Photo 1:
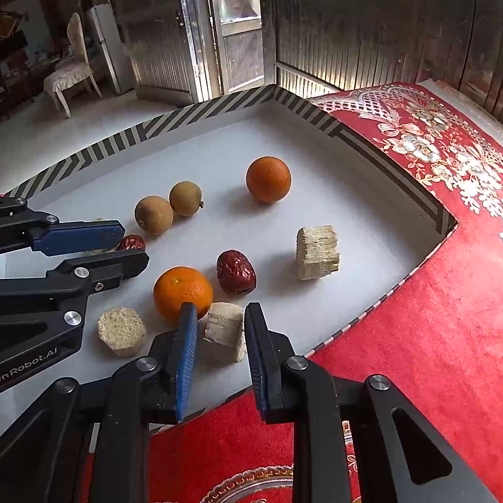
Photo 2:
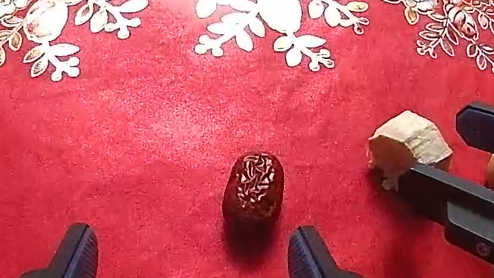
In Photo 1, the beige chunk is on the left.
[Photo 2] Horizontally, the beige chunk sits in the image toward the right.
